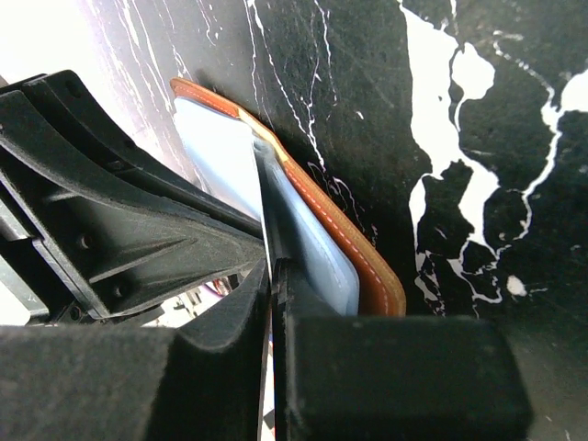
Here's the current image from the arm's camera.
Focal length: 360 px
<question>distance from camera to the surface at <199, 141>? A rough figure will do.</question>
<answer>163 millimetres</answer>
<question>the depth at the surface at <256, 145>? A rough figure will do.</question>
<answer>135 millimetres</answer>
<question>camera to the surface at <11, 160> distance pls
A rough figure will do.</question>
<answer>125 millimetres</answer>
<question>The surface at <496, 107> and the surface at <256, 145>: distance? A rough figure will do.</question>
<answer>90 millimetres</answer>
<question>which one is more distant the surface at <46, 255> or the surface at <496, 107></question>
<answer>the surface at <46, 255></answer>
